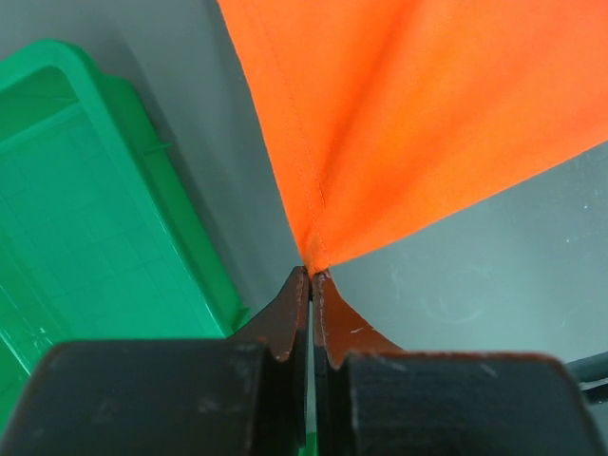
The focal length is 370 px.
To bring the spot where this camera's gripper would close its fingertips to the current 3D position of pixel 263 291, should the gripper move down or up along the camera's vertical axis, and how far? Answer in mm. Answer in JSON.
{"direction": "down", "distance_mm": 27}

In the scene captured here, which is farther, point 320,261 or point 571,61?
point 571,61

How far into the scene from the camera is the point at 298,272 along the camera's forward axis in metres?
0.139

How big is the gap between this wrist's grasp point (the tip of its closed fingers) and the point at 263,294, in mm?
132

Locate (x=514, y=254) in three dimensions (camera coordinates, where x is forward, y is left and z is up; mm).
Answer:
(240, -134, -17)

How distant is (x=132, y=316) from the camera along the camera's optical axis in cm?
29.3

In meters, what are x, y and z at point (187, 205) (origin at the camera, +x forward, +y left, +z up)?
(0.247, 0.081, 0.015)

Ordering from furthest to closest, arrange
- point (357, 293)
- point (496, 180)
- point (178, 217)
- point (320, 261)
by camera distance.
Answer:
point (357, 293) > point (178, 217) > point (496, 180) > point (320, 261)

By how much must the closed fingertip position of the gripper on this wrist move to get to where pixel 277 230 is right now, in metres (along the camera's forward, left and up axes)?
(0.105, 0.022, 0.018)

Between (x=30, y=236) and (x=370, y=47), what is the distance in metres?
0.278

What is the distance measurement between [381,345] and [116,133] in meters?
0.166

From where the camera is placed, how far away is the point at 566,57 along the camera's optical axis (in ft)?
0.613

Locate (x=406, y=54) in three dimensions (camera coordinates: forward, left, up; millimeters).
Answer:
(189, -50, 89)

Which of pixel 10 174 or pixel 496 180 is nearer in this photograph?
pixel 496 180

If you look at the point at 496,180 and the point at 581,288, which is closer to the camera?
the point at 496,180

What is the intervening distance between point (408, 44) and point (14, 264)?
0.325m

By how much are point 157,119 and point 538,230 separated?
25.3 cm

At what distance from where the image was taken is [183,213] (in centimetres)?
23.7

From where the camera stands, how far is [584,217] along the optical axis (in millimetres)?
226

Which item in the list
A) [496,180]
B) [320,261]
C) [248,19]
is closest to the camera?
[320,261]

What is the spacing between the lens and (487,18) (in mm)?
186

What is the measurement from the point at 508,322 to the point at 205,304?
205 mm

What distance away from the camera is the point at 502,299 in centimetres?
25.2

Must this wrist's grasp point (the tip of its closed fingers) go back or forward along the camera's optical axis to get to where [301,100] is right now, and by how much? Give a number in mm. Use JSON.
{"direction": "forward", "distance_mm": 45}

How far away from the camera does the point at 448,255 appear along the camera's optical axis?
0.805 ft

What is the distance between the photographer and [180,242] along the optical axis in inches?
7.86
